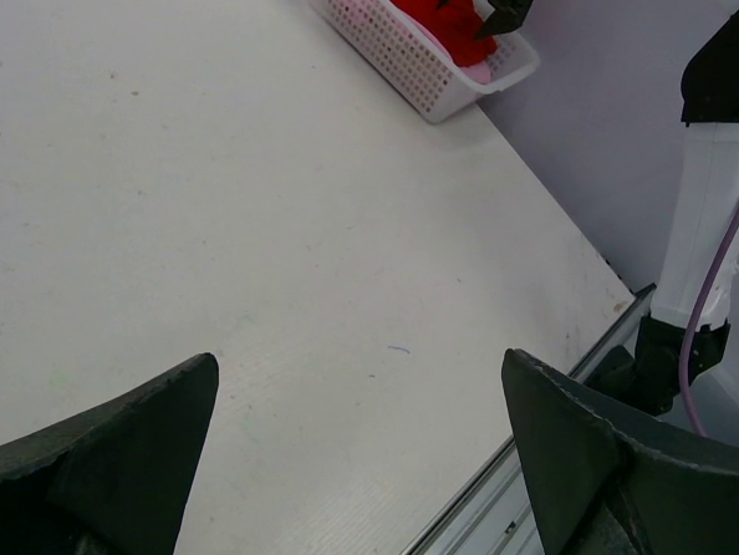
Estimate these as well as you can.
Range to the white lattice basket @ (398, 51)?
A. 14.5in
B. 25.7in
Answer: B.
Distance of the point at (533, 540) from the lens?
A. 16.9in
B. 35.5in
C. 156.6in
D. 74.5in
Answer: A.
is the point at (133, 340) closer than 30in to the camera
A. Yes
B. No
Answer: A.
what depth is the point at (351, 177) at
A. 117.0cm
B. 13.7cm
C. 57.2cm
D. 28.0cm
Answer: C.
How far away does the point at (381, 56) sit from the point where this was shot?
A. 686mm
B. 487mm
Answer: A.
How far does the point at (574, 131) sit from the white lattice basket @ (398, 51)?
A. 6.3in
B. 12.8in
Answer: B.
